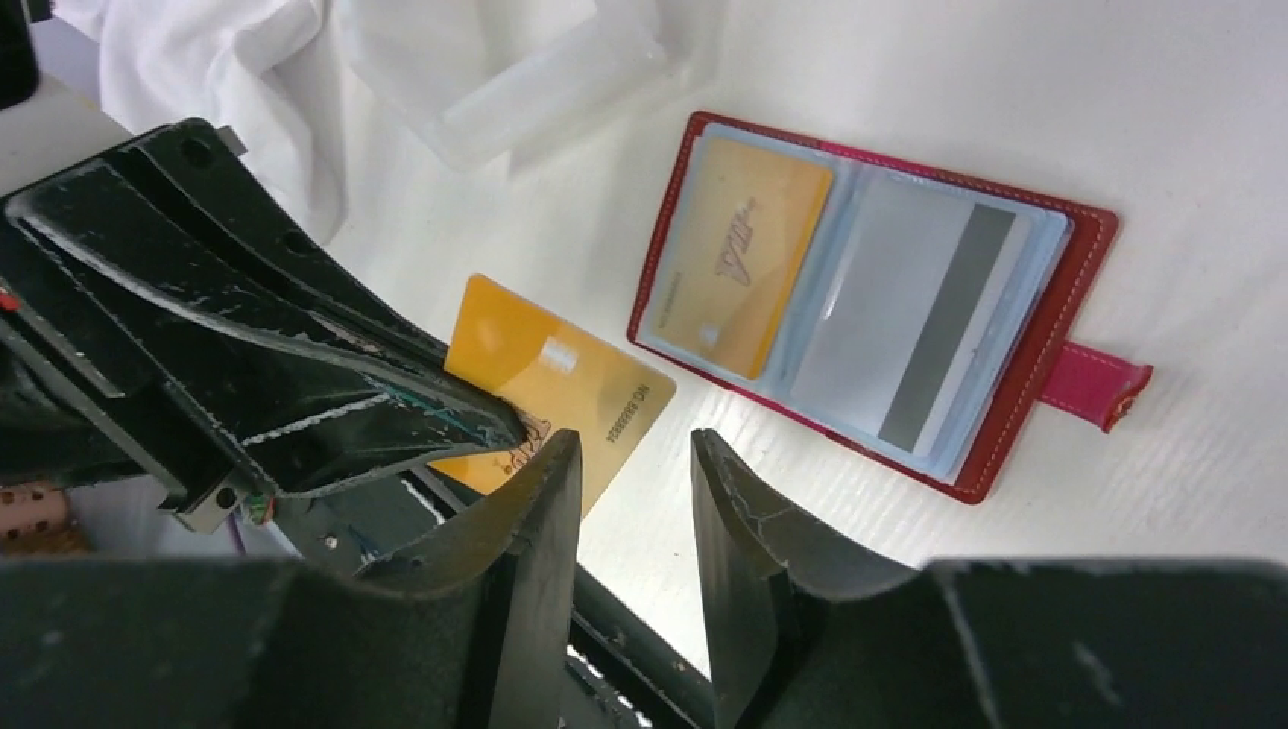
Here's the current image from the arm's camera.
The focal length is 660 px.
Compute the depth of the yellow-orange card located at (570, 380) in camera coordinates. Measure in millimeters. 162 mm
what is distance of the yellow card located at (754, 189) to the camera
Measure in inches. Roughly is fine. 10 in
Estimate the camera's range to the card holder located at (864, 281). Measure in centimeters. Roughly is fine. 23 cm
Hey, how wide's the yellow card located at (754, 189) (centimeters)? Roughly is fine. 6 cm
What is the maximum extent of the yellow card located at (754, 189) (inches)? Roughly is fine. 3 in
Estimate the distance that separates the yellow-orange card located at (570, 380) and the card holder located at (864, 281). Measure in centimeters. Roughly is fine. 13 cm
